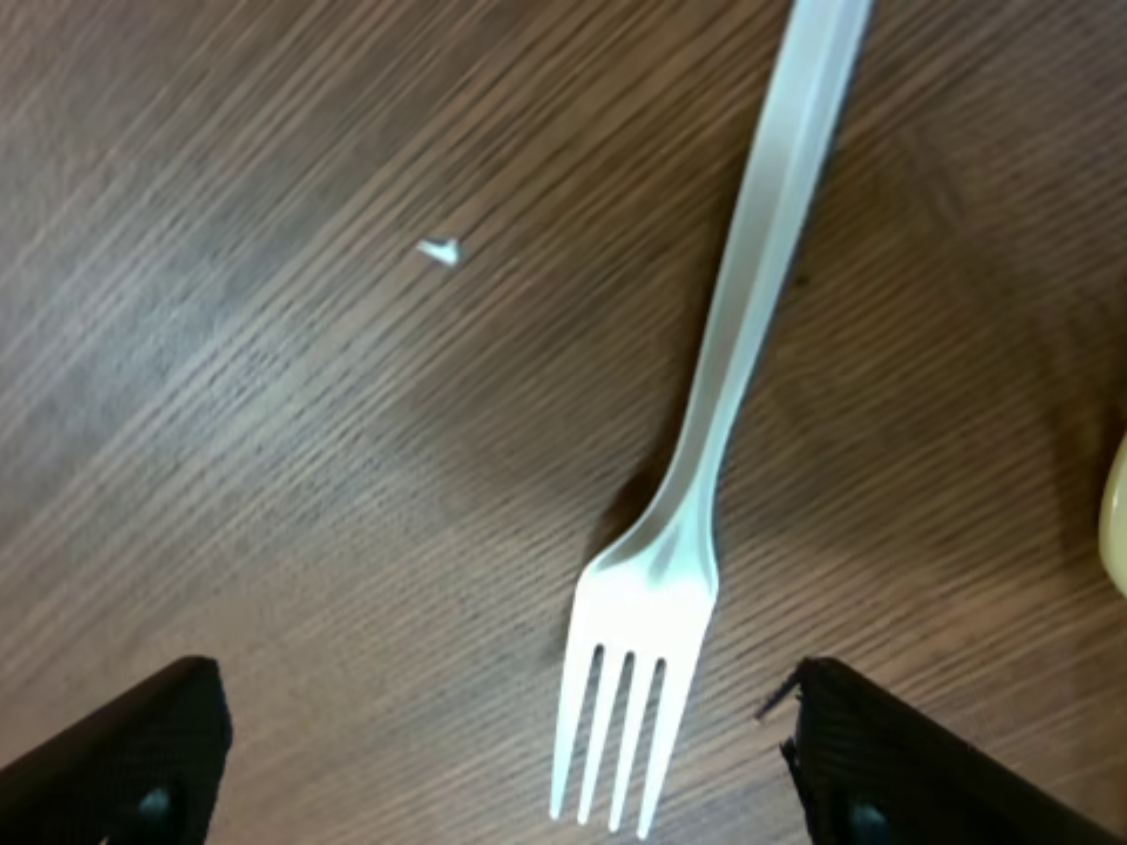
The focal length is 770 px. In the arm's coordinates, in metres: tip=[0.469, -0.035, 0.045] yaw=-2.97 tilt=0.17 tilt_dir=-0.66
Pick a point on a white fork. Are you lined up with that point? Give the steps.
White fork: at (646, 587)
Spot straight below the gripper: (543, 506)
Error right in the picture ≈ 0.021 m
Error up in the picture ≈ -0.015 m
Picture right, in the arm's axes = (cos(yaw), sin(yaw)) = (cos(-2.97), sin(-2.97)) = (-0.985, -0.171)
Picture up, in the arm's axes = (-sin(yaw), cos(yaw)) = (0.171, -0.985)
Move = error right × picture right + error up × picture up = 0.021 × (-0.985, -0.171) + (-0.015) × (0.171, -0.985) = (-0.023, 0.011) m
Target = tip + move = (0.469, -0.035) + (-0.023, 0.011) = (0.446, -0.024) m
Distance to move = √((-0.023)² + 0.011²) = 0.025 m
Lined up (within 0.02 m)? 0.025 ≥ 0.02, so no
